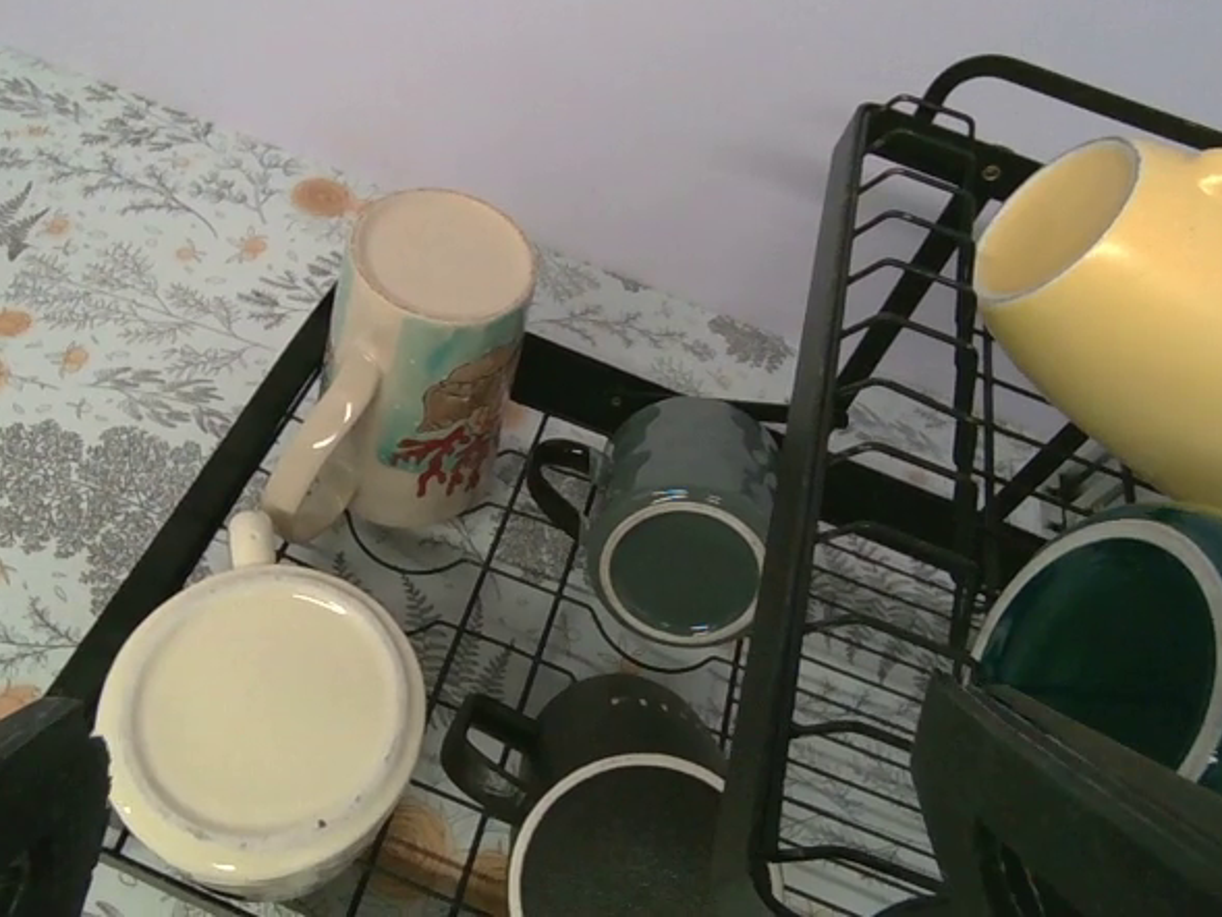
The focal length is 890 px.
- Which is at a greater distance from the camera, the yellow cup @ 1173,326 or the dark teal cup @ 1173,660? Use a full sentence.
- In this photo, of the yellow cup @ 1173,326 and the dark teal cup @ 1173,660, the more distant one is the yellow cup.
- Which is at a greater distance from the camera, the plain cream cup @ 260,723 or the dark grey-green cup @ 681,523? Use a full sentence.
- In this photo, of the plain cream cup @ 260,723 and the dark grey-green cup @ 681,523, the more distant one is the dark grey-green cup.
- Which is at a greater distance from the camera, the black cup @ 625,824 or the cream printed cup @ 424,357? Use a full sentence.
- In this photo, of the black cup @ 625,824 and the cream printed cup @ 424,357, the more distant one is the cream printed cup.
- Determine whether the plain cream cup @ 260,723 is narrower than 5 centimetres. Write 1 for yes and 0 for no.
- 0
